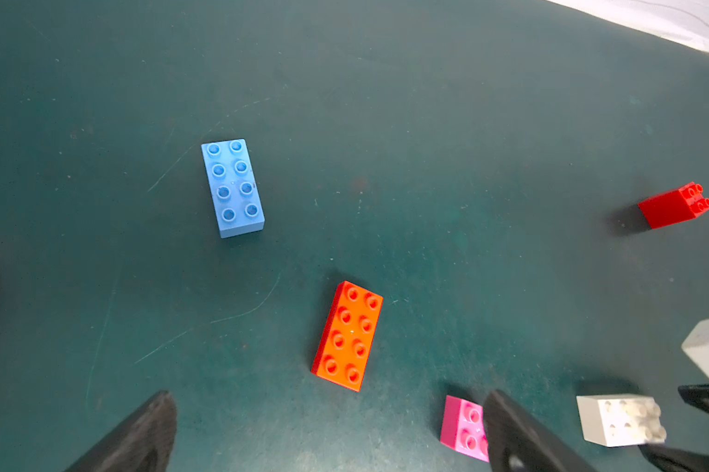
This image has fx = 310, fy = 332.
**If a scanner read the photo column by column starting from the right, which would it reach first: the pink square brick located at (x=464, y=436) or the blue brick located at (x=238, y=212)?**
the pink square brick

**If only the left half of the picture were blacked out, would the blue brick located at (x=238, y=212) be mostly blacked out too?**
yes

